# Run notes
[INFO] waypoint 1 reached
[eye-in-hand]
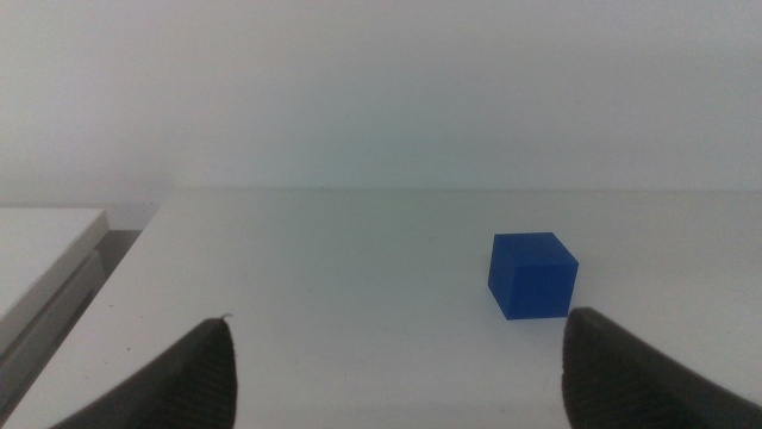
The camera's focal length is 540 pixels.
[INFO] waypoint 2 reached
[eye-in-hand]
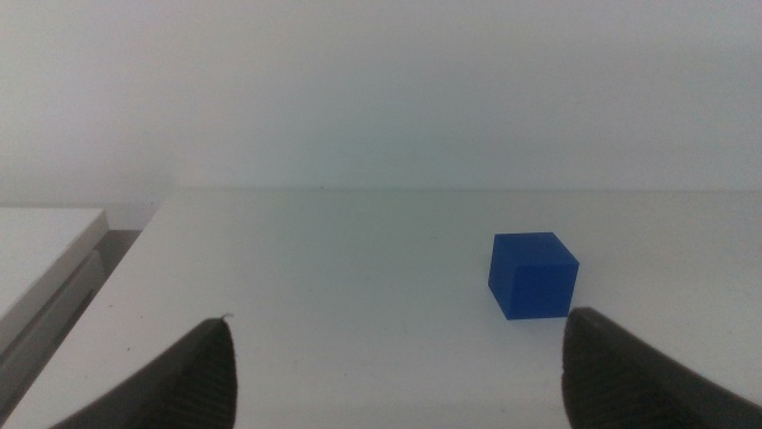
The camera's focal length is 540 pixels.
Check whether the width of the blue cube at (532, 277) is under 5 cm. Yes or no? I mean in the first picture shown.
no
